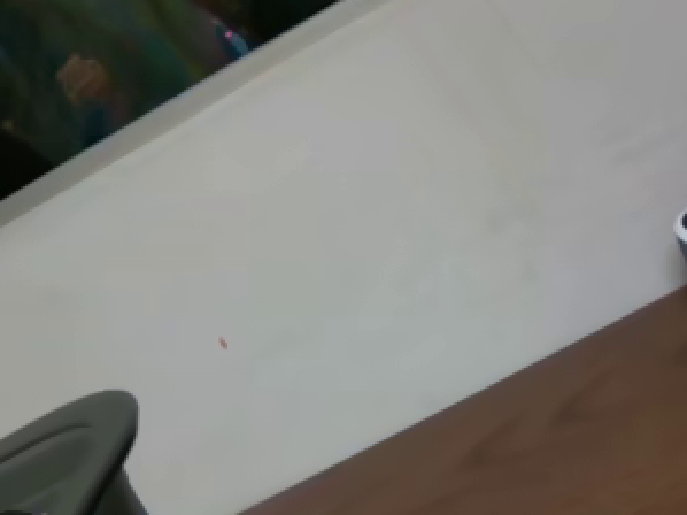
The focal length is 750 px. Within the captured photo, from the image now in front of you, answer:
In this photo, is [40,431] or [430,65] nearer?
[40,431]

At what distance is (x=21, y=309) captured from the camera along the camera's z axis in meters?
0.706

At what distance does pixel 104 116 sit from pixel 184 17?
115 millimetres

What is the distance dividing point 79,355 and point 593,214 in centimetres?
49.6

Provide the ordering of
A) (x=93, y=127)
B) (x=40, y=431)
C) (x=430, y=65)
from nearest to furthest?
(x=40, y=431)
(x=430, y=65)
(x=93, y=127)

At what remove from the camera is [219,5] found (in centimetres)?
66.3

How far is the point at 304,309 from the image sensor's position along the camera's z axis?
70.1 centimetres

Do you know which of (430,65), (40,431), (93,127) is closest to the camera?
(40,431)

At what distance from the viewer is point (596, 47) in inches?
24.58

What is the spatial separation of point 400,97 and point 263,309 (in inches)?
9.04

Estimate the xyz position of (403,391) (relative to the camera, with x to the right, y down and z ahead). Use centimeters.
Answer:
(6.0, 13.2, 72.6)

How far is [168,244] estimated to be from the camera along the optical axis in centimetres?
68.5

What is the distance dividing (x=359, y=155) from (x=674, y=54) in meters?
0.284

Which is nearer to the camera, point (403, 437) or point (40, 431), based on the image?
point (40, 431)

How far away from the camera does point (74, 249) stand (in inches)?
27.06

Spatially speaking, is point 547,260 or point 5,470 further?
point 547,260

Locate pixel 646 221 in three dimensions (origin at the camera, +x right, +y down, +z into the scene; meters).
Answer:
(0.280, -0.033, 0.669)

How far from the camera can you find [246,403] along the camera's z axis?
0.731 metres

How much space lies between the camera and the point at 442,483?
2.047ft

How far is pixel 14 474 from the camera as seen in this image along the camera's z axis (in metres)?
0.341

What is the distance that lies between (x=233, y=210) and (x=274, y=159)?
59mm

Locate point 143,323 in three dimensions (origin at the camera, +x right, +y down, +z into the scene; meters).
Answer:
(-0.184, 0.062, 0.707)

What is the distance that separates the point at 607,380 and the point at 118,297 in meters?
0.444
